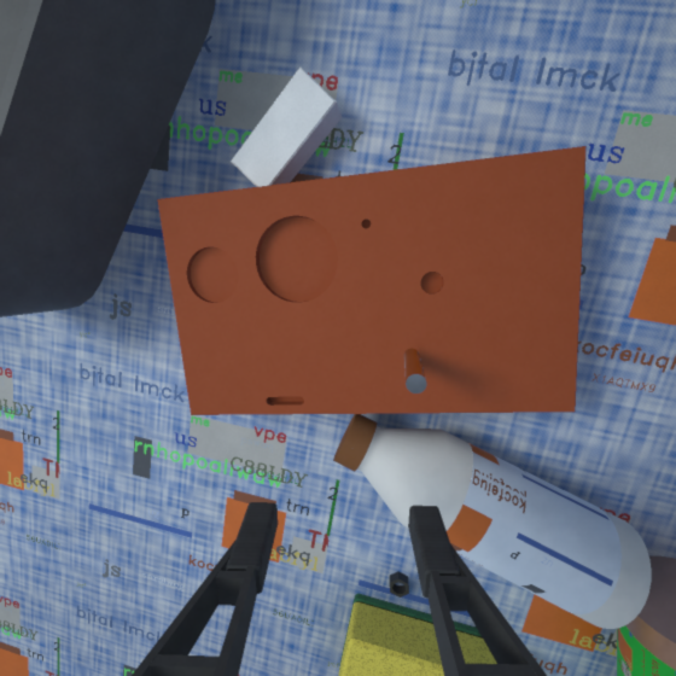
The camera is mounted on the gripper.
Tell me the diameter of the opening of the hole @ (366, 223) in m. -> 0.005
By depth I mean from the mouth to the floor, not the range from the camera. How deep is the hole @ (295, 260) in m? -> 0.005
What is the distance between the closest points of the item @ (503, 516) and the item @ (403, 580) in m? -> 0.061
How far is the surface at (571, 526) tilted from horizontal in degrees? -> 49
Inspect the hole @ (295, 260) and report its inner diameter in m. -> 0.043
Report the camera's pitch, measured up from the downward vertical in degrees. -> 14
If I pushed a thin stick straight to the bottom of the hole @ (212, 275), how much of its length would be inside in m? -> 0.004
